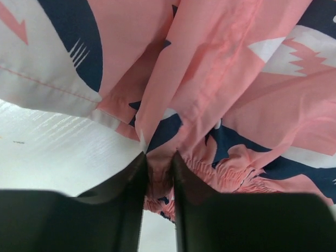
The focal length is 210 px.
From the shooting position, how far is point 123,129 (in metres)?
0.157

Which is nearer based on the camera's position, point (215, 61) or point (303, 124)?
point (215, 61)

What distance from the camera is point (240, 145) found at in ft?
0.486

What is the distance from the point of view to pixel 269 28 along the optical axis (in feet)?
0.358

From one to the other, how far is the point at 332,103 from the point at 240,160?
0.066 m

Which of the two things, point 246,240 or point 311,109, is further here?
point 311,109

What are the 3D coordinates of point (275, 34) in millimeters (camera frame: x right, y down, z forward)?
(56, -47, 110)

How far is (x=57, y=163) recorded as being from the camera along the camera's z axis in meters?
0.165

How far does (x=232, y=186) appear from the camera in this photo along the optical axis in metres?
0.165

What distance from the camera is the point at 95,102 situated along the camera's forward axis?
109mm

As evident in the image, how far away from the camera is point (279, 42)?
112 mm

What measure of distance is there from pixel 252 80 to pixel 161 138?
0.203 ft

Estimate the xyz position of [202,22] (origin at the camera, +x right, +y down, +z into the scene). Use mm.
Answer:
(17, -50, 103)

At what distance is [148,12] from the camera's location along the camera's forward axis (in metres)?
0.098

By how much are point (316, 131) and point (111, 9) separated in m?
0.149

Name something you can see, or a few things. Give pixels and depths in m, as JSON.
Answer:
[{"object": "gathered waistband", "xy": [159, 170], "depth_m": 0.132}]

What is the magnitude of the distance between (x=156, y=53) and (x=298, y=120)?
96mm

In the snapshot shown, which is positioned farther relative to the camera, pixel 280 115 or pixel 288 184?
pixel 288 184
